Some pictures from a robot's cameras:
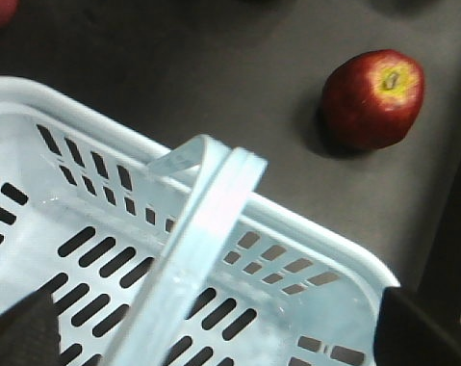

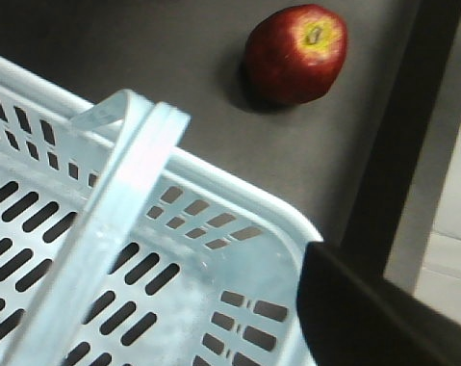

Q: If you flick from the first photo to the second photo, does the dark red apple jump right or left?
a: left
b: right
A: a: left
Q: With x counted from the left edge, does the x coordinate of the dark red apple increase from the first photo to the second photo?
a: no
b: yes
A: a: no
